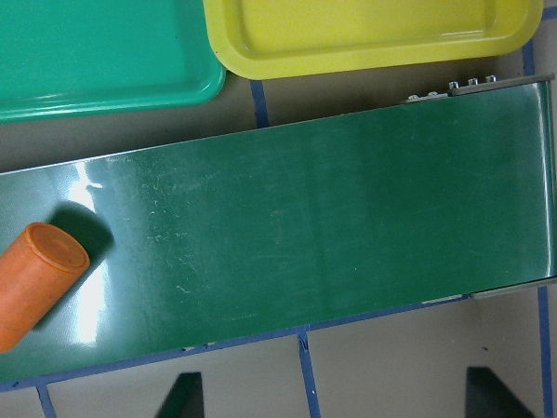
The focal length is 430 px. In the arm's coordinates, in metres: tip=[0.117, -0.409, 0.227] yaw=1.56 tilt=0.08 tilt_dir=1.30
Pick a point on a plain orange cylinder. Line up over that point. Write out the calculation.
Plain orange cylinder: pixel (44, 261)
Going straight down, the gripper lands at: (299, 272)
Error right in the picture ~ -0.167 m
Error up in the picture ~ 0.020 m
Picture right, in the arm's axes = (cos(yaw), sin(yaw)) = (cos(1.56), sin(1.56)) = (0.011, 1.000)
Picture up, in the arm's axes = (-sin(yaw), cos(yaw)) = (-1.000, 0.011)
Move = error right * picture right + error up * picture up = -0.167 * (0.011, 1.000) + 0.020 * (-1.000, 0.011) = (-0.022, -0.167) m
New position = tip + move = (0.117, -0.409) + (-0.022, -0.167) = (0.095, -0.576) m
Length of the move = sqrt((-0.022)**2 + (-0.167)**2) = 0.168 m
Lined up before the move (within 0.02 m)? 0.168 >= 0.02, so no
